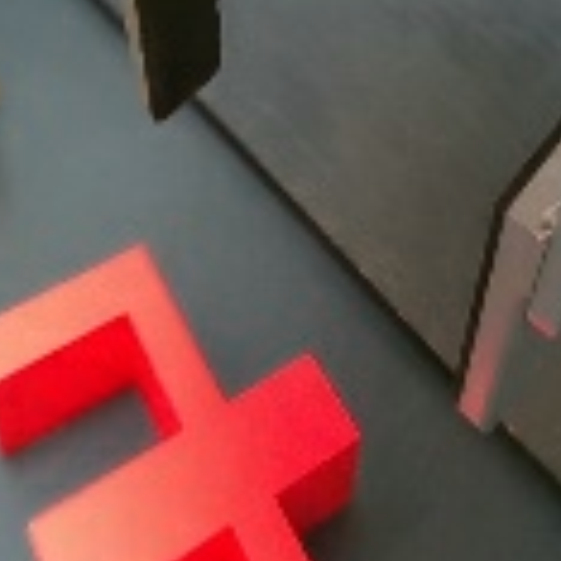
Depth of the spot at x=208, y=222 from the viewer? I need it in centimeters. 32.8 cm.
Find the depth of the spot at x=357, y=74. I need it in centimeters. 31.3 cm.
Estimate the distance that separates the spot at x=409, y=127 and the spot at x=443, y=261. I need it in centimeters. 4.3 cm.
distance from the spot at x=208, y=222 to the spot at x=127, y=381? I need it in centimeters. 7.3 cm.
